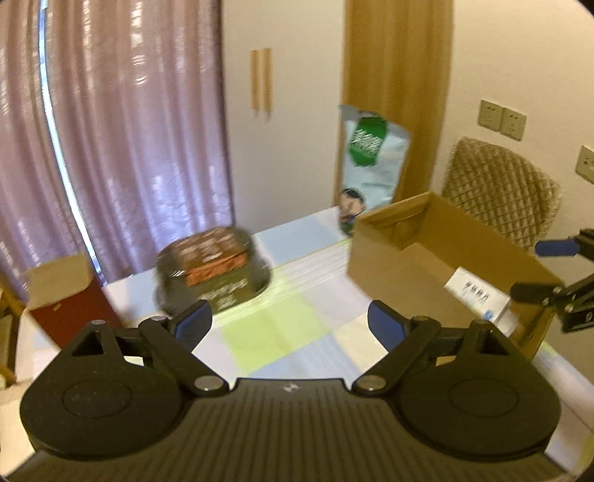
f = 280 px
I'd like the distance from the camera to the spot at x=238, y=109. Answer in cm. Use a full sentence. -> The spot at x=238, y=109 appears at a camera distance of 105 cm.
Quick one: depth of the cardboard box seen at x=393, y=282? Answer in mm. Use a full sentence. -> The cardboard box seen at x=393, y=282 sits 382 mm from the camera.
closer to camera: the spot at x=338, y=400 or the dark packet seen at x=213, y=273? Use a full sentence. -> Of the spot at x=338, y=400 and the dark packet seen at x=213, y=273, the camera is closer to the spot at x=338, y=400.
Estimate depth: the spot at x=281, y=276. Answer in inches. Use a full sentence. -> The spot at x=281, y=276 has a depth from the camera of 20 in.
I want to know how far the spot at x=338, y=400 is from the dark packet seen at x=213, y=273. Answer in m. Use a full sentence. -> The real-world distance between the spot at x=338, y=400 and the dark packet seen at x=213, y=273 is approximately 0.36 m.
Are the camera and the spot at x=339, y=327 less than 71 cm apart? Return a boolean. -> True
